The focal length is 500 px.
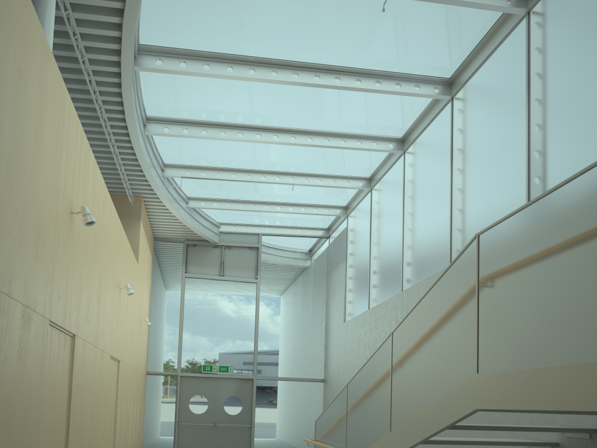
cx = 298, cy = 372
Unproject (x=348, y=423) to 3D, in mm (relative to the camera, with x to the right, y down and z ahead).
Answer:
(634, 654, 6301)

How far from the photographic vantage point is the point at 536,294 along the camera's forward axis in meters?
2.90

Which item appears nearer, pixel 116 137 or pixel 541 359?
pixel 541 359

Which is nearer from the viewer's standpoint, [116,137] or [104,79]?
[104,79]

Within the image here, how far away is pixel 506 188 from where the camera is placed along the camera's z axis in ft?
19.3

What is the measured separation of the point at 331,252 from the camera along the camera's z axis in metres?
13.5

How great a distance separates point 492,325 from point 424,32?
4904mm

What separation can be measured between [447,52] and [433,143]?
140 cm

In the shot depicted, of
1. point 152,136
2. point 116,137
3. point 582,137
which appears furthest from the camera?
point 152,136

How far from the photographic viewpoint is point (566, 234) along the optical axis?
8.78 ft

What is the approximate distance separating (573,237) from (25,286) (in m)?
3.55

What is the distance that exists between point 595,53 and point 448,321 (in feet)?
10.2

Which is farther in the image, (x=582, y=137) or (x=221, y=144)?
(x=221, y=144)

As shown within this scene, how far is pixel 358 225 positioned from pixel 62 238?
810cm

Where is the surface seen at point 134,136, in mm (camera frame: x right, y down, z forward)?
(-2485, -3574, 7500)

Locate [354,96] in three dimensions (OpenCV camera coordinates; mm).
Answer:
(859, -4208, 7560)

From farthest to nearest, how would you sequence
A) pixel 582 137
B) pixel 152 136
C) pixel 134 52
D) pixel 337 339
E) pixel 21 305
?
pixel 337 339 → pixel 152 136 → pixel 134 52 → pixel 582 137 → pixel 21 305

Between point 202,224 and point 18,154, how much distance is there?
9.37 metres

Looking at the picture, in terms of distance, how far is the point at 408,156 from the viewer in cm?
877

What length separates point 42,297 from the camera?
3.95 meters

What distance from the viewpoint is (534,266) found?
292 centimetres

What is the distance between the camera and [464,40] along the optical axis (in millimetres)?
6384

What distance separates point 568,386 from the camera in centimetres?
259
